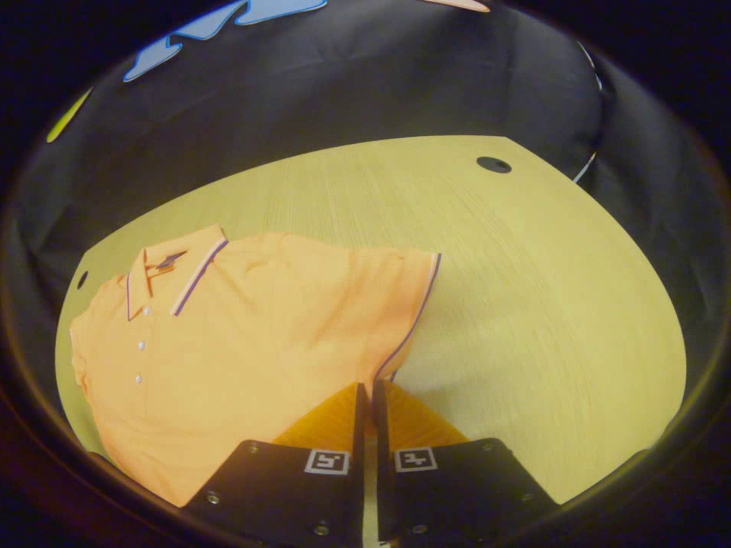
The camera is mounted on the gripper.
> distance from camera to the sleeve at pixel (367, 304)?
Estimated at 17.2 centimetres.
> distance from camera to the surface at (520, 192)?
Estimated at 23.9 centimetres.
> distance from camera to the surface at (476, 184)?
Estimated at 25.8 centimetres.
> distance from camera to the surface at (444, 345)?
Estimated at 14.1 centimetres.
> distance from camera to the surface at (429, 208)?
Estimated at 23.5 centimetres.
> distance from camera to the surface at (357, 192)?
Estimated at 27.1 centimetres.
